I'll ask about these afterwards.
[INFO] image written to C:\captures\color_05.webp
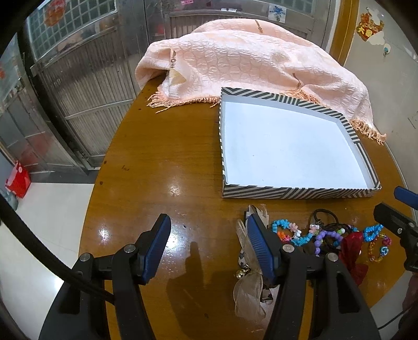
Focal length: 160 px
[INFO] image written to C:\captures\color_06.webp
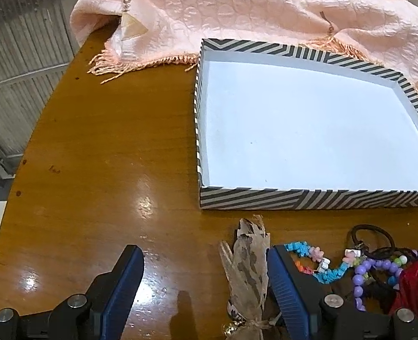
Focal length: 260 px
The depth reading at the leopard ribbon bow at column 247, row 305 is 0.141m.
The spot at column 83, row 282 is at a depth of 0.176m.
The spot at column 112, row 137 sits 0.260m from the camera.
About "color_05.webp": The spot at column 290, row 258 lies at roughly 0.066m from the camera.
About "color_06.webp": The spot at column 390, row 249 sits 0.188m from the camera.
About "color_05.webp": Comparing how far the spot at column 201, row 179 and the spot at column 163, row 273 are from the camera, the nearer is the spot at column 163, row 273.
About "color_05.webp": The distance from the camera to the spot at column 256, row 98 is 0.307m.
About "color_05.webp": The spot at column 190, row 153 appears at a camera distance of 0.249m.
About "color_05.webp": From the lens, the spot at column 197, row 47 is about 0.295m away.
